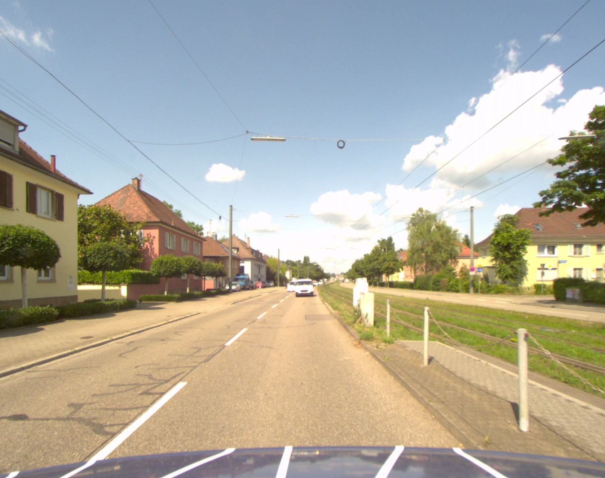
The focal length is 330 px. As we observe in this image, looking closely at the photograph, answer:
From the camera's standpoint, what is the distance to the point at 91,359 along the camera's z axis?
23.1ft

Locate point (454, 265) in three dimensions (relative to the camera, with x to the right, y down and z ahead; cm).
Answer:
(2464, 460, 5456)

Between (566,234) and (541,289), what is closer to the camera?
(541,289)

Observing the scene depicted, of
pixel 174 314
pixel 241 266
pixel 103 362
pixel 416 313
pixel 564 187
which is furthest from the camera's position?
pixel 241 266

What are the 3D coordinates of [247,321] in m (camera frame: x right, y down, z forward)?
(-2.39, 3.53, 13.46)

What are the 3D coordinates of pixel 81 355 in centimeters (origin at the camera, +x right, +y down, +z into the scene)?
(-530, 278, 731)

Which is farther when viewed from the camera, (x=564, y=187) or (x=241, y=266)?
(x=241, y=266)

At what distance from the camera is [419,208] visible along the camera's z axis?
62.3 metres

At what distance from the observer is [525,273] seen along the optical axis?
3916 cm

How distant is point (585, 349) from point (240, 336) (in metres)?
9.24

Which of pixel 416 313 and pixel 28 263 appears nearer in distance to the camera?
pixel 28 263

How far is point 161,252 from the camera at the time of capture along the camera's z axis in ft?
94.1

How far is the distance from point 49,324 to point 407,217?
3761cm

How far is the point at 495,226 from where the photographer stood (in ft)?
126

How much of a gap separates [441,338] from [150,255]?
25719 mm

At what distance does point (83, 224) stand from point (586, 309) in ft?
113

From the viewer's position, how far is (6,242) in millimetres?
10624

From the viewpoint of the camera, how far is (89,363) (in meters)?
6.63

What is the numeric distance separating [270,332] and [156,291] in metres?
20.5

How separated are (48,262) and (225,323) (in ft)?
22.6

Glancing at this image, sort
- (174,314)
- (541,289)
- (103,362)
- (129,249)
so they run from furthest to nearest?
(541,289)
(129,249)
(174,314)
(103,362)

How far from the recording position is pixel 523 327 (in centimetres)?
1244

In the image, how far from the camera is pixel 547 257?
39417mm
